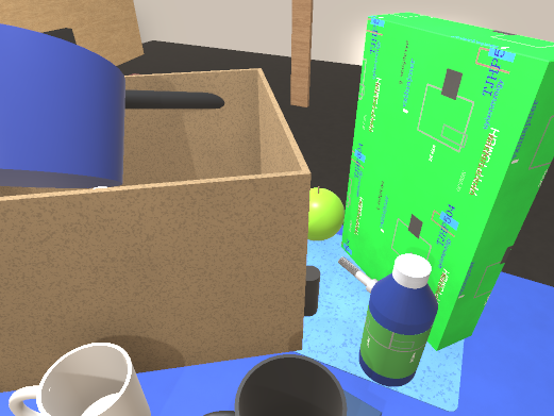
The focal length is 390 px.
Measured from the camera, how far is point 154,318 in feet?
1.173

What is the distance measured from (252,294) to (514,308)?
1.092 feet

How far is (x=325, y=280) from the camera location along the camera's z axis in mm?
510

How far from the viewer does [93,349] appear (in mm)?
337

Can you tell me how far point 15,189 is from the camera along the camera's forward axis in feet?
1.891

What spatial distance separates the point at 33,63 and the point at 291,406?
37.1cm

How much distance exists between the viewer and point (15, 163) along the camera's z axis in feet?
1.042

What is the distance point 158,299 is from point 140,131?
30.0cm

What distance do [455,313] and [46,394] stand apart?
1.238ft

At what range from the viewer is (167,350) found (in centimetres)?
38.6

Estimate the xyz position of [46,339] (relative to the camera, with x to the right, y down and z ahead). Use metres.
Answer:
(-0.212, 0.121, 0.351)

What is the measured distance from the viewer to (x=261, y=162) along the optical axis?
61.5 cm

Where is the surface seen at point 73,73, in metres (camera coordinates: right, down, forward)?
(-0.180, -0.119, 0.349)

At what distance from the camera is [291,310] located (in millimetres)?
381

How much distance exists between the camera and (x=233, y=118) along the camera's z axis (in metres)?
0.570

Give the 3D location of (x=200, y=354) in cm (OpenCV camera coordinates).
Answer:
(-8.0, 15.3, 39.8)

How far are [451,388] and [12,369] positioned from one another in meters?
0.430

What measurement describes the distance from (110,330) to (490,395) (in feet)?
1.229
